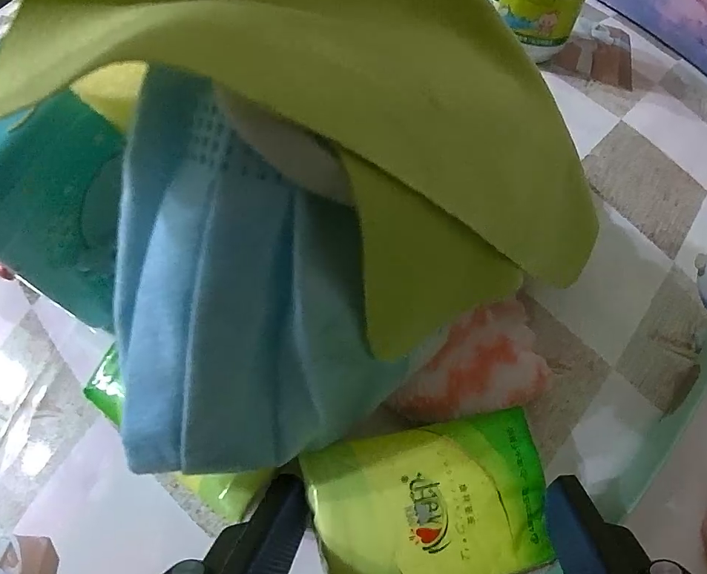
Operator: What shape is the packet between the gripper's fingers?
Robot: Roughly rectangular
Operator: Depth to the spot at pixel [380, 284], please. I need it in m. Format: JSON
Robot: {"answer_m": 0.078}
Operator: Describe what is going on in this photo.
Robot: A cluttered pile of soft items and shiny packets sits on a surface with a checked pattern. An olive-green cloth lies over a light blue fabric item, with a fluffy pink-and-white item partly showing beside them. Dark gripper fingers reach in from the bottom on either side of a yellow-green packet.
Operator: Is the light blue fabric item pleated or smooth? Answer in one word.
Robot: Pleated
